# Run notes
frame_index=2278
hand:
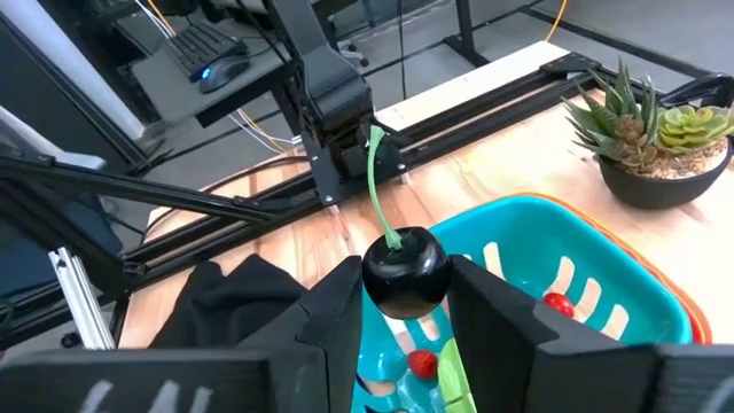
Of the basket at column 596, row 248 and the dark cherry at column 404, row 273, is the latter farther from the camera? no
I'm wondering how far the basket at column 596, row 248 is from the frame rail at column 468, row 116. 33.8 cm
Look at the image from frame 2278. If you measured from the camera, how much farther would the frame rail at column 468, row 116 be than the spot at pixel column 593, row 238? 29.3 cm
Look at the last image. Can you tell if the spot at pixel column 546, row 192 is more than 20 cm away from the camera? yes
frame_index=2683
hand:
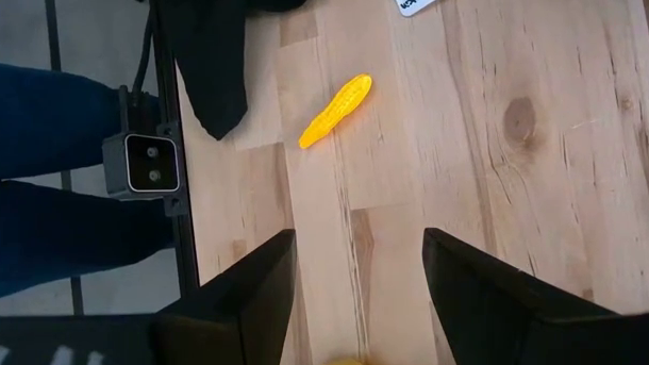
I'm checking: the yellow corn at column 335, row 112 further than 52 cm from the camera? no
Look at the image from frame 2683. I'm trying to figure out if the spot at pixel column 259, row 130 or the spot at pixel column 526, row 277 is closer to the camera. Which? the spot at pixel column 526, row 277
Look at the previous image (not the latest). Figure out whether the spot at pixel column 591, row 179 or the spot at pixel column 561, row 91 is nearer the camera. the spot at pixel column 591, row 179
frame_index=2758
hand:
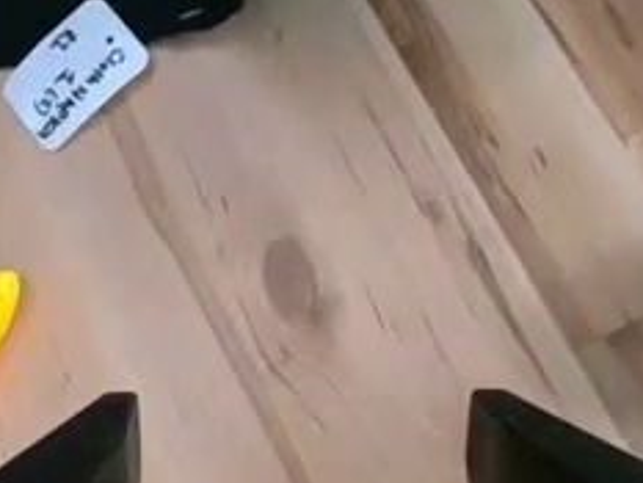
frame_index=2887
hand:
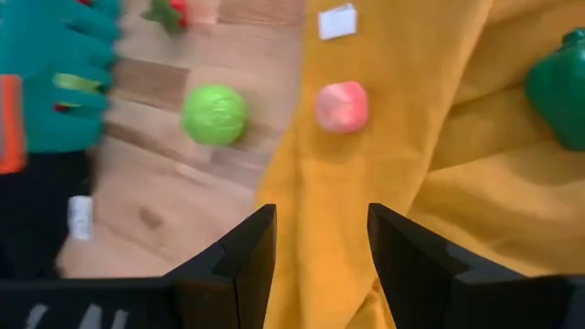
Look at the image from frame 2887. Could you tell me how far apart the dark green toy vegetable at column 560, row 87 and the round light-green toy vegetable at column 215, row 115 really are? 19.8 cm
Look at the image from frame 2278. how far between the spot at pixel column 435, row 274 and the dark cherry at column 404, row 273 0.8 cm
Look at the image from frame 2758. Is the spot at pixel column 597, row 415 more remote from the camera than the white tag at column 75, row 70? no
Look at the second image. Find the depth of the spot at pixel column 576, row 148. 18.6 cm
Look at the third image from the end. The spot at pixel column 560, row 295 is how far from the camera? 6.3 cm
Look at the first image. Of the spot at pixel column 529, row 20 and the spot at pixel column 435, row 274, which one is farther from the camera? the spot at pixel column 529, row 20
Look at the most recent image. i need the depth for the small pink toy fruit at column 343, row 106 17.2 cm
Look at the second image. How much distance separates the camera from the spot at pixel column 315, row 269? 24.6 cm
